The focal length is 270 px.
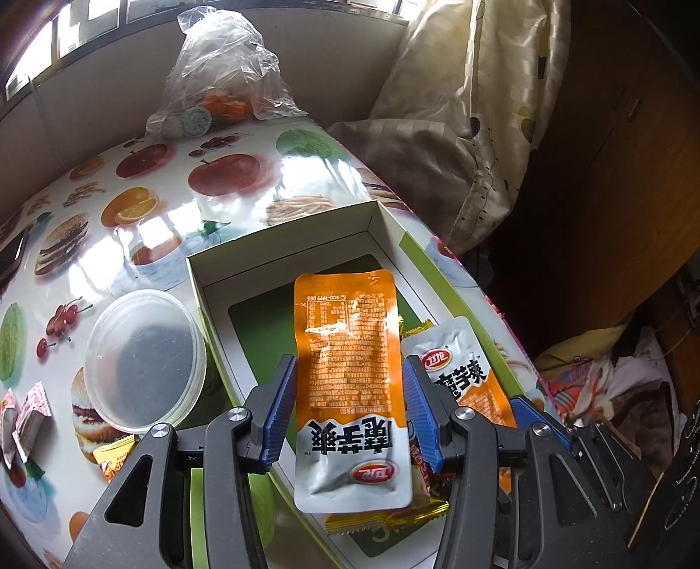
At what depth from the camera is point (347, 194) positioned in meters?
0.256

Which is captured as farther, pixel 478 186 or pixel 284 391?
pixel 478 186

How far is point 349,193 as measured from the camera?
257 mm

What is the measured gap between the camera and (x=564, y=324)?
25.74 inches

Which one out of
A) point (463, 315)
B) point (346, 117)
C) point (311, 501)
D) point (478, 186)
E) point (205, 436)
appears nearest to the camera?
point (205, 436)

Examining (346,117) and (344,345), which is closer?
(344,345)

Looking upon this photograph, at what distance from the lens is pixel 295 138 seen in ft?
1.007

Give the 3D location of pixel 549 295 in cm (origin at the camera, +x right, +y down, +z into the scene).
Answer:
(64.4, 0.4, 68.6)

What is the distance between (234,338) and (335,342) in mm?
75

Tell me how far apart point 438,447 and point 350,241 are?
17.6 cm

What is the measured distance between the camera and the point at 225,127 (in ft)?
1.020

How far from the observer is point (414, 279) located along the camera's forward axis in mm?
199

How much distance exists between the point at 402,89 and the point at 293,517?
2.267 ft

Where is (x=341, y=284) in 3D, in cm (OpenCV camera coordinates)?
(-0.4, -0.5, 14.3)

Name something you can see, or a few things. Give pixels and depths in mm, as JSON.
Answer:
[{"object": "fruit-print table", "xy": [131, 184], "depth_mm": 224}]

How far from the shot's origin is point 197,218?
211 millimetres

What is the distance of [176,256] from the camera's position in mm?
187

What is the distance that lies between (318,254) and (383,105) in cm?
49.0
